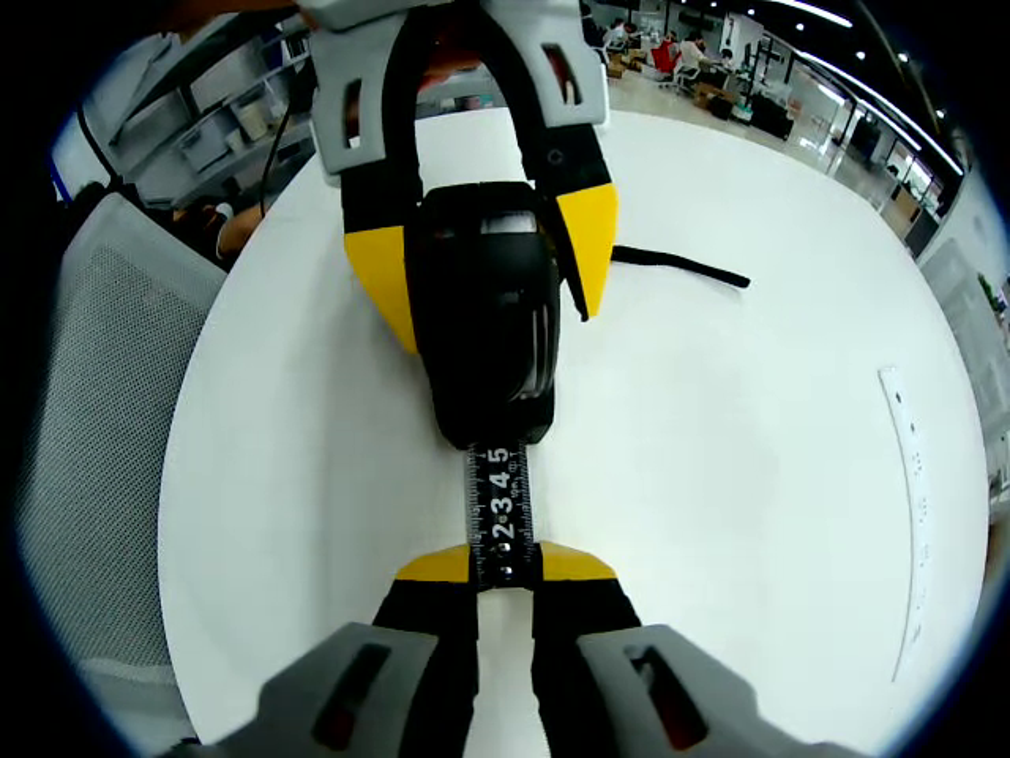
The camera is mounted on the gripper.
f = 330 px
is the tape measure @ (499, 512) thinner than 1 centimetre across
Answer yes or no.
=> No.
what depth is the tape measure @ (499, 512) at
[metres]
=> Depth: 0.117 metres.
